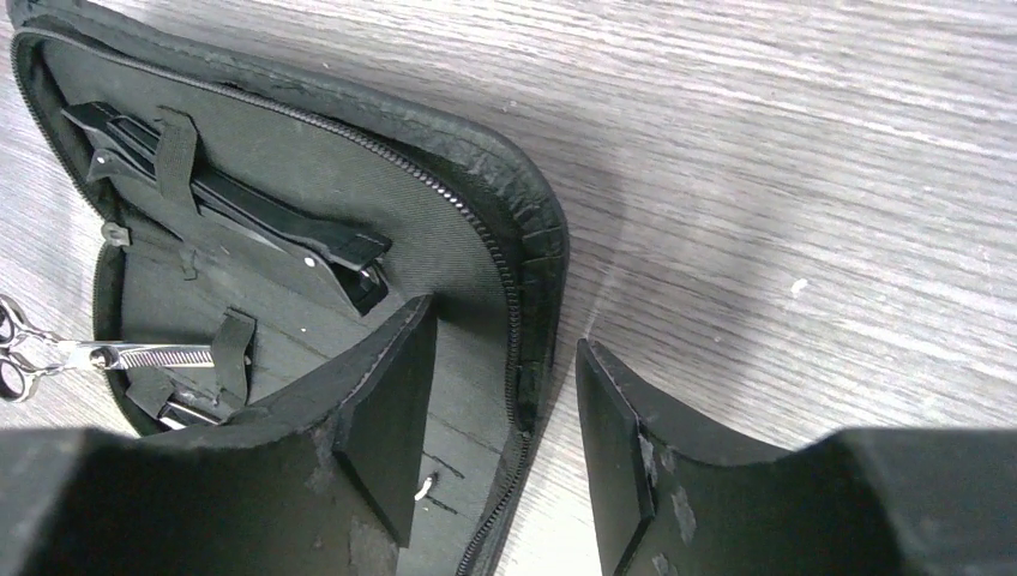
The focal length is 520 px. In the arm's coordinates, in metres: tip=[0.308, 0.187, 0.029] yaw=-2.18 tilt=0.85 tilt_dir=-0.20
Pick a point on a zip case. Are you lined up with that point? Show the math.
Zip case: at (305, 203)
Spot straight below the gripper: (500, 348)
Offset right in the image: about -0.059 m
Offset up in the image: about 0.041 m
Image right, in the arm's axes = (cos(yaw), sin(yaw)) = (cos(-2.18), sin(-2.18)) = (-0.572, -0.820)
Image up, in the arm's axes = (-sin(yaw), cos(yaw)) = (0.820, -0.572)
Move = offset right * image right + offset up * image up = -0.059 * (-0.572, -0.820) + 0.041 * (0.820, -0.572) = (0.067, 0.025) m
New position = tip + move = (0.308, 0.187) + (0.067, 0.025) = (0.375, 0.212) m
Length of the move = sqrt(0.067^2 + 0.025^2) = 0.072 m
Lined up (within 0.02 m)? 0.072 >= 0.02, so no
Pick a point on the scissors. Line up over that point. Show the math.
Scissors: at (90, 354)
Spot straight below the gripper: (500, 348)
Offset right in the image: about -0.200 m
Offset up in the image: about -0.023 m
Image right, in the arm's axes = (cos(yaw), sin(yaw)) = (cos(-2.18), sin(-2.18)) = (-0.572, -0.820)
Image up, in the arm's axes = (-sin(yaw), cos(yaw)) = (0.820, -0.572)
Move = offset right * image right + offset up * image up = -0.200 * (-0.572, -0.820) + (-0.023) * (0.820, -0.572) = (0.096, 0.177) m
New position = tip + move = (0.308, 0.187) + (0.096, 0.177) = (0.404, 0.364) m
Length of the move = sqrt(0.096^2 + 0.177^2) = 0.201 m
Already lined up (within 0.02 m)? 0.201 >= 0.02, so no
